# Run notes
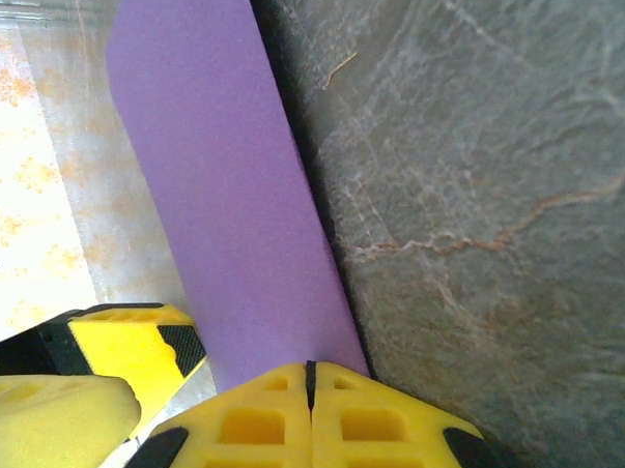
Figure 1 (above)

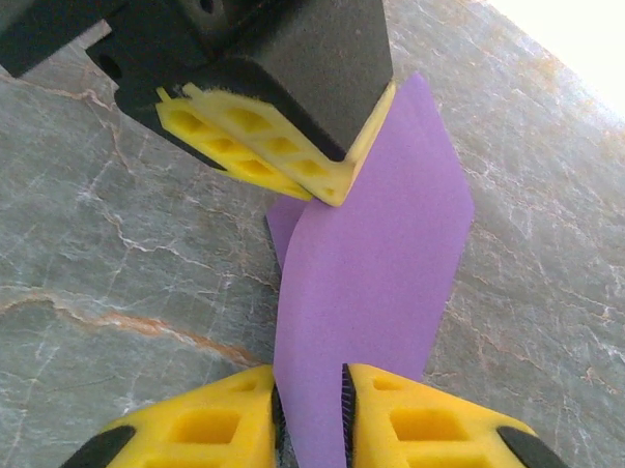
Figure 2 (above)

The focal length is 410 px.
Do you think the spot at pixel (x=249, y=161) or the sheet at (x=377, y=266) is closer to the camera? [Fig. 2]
The spot at pixel (x=249, y=161), by the look of it.

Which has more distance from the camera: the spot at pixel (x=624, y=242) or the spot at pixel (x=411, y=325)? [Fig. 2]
I think the spot at pixel (x=624, y=242).

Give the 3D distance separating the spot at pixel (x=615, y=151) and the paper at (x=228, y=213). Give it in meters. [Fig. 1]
Somewhere around 0.089 meters.

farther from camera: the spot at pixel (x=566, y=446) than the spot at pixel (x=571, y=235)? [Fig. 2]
Nope.

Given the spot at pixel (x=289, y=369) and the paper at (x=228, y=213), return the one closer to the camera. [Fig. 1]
The spot at pixel (x=289, y=369) is closer.

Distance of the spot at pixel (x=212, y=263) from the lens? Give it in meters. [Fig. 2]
0.162 meters or so.

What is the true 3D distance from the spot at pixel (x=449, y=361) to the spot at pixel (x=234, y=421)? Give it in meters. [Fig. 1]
0.038 meters

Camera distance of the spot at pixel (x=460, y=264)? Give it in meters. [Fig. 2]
Depth: 0.221 meters.

